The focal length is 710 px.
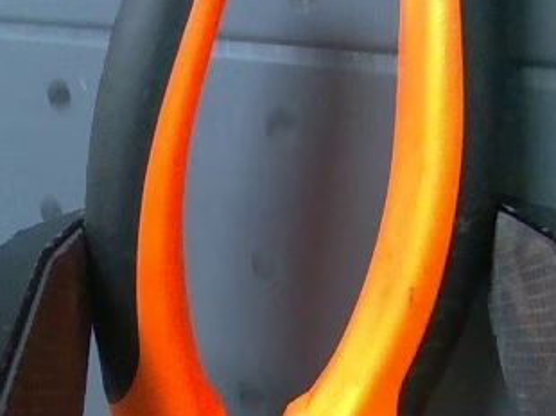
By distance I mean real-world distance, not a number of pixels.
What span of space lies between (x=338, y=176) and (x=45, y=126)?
2.36 inches

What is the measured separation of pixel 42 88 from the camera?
13.5 centimetres

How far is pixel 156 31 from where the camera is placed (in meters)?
0.081

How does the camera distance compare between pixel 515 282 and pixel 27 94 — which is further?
pixel 27 94

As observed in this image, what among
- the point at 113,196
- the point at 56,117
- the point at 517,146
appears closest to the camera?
the point at 113,196

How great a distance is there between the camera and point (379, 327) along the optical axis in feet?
0.287

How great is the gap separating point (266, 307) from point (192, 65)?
0.054 m

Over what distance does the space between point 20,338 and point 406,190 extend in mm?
48

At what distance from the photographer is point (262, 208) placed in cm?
12.2

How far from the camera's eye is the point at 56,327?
0.076 meters

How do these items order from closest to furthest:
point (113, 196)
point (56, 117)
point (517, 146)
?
point (113, 196), point (517, 146), point (56, 117)

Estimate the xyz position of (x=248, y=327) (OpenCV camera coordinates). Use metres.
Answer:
(-0.005, 0.021, 0.126)

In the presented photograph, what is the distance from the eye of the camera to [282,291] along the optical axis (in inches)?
4.83

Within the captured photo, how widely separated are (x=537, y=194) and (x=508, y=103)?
0.014 m

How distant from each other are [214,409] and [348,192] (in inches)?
1.64

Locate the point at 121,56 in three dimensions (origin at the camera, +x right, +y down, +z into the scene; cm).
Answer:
(-1.9, -1.8, 8.2)

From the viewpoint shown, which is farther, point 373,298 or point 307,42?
point 307,42

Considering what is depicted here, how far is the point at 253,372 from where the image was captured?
0.414 ft

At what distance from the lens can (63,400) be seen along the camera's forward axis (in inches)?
3.03

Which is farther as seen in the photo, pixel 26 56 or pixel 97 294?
pixel 26 56

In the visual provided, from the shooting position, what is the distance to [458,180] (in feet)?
0.285

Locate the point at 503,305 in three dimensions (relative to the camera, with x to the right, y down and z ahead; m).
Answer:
(0.028, 0.012, 0.092)

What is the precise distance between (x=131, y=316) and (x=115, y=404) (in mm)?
12
